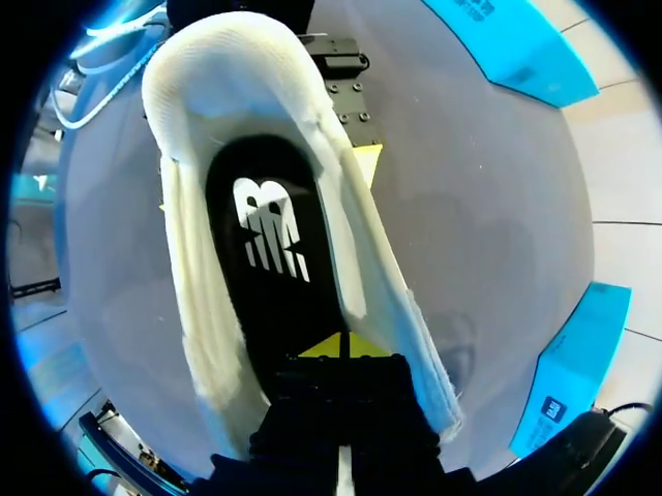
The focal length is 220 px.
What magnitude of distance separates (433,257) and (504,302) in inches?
4.39

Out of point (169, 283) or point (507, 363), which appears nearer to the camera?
point (169, 283)

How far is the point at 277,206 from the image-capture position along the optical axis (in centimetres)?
10.5

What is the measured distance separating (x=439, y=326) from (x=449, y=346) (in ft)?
0.095

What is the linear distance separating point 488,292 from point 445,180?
115mm

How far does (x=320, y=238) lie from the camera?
0.113 meters

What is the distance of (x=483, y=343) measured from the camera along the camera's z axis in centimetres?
18.1

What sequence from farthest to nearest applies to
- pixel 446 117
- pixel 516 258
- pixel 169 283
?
pixel 516 258 > pixel 446 117 > pixel 169 283

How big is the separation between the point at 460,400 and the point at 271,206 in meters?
0.272

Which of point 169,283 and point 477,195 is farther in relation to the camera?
point 477,195

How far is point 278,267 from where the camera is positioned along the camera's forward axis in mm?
110

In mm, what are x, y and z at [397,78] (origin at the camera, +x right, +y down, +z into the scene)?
(47, -160, 146)

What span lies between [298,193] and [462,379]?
0.774 feet

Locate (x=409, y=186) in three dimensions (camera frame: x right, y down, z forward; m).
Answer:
(0.047, -0.051, 0.154)

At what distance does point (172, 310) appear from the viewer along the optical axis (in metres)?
0.128

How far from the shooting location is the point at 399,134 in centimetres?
15.0

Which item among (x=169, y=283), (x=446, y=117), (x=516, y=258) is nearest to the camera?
(x=169, y=283)

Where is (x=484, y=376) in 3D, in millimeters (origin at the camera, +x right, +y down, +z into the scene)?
(164, 145, 188)

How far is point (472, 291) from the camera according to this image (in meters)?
0.172

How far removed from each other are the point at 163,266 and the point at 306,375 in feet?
0.458

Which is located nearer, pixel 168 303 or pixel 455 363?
pixel 168 303

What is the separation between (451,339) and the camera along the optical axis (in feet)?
0.564

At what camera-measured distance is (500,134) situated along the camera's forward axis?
0.557 ft
